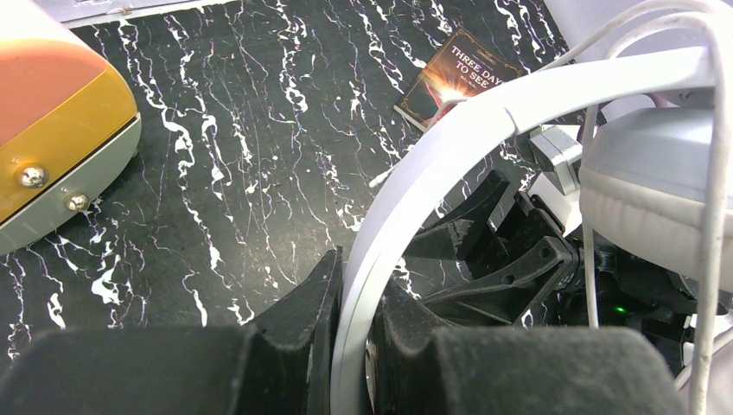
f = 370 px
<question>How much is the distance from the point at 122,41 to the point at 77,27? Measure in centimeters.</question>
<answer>5.7</answer>
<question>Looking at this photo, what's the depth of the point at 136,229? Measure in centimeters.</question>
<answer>45.9</answer>
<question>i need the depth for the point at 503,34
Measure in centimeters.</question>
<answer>67.6</answer>
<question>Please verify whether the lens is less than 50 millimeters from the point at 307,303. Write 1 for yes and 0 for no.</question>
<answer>0</answer>
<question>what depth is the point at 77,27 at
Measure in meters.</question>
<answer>0.495</answer>
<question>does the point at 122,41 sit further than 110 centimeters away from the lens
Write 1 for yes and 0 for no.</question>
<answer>0</answer>
